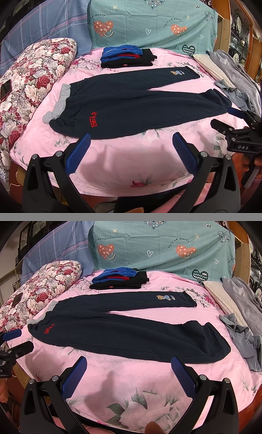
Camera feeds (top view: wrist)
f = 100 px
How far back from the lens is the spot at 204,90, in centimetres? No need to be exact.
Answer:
around 39 cm
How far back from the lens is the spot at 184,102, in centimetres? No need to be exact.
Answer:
around 28 cm
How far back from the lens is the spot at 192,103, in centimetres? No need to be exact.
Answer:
around 28 cm
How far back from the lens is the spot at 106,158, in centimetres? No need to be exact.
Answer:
around 16 cm
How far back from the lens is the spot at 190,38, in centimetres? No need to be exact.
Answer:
around 66 cm
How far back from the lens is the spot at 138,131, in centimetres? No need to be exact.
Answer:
around 21 cm
